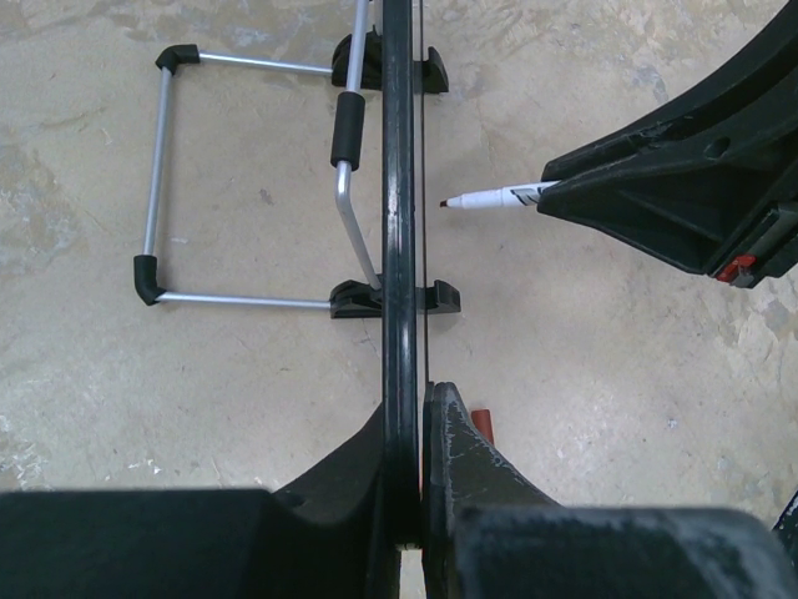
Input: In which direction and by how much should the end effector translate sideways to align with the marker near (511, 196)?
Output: 3.4cm to the right to line up with the marker near (511, 196).
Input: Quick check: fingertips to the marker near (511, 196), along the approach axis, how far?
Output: The marker near (511, 196) is 12.1cm ahead.
